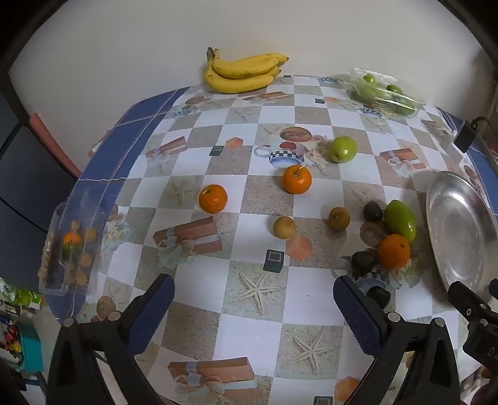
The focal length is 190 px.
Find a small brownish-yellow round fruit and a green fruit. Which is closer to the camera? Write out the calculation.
Small brownish-yellow round fruit: pixel (284, 226), depth ≈ 20.3 cm
Green fruit: pixel (398, 217), depth ≈ 17.6 cm
Comparison: 17.6 < 20.3
Closer: green fruit
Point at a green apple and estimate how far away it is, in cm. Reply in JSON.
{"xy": [343, 148], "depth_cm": 22.9}
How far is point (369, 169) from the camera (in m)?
0.243
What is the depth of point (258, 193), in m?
0.251
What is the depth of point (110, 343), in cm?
4.5
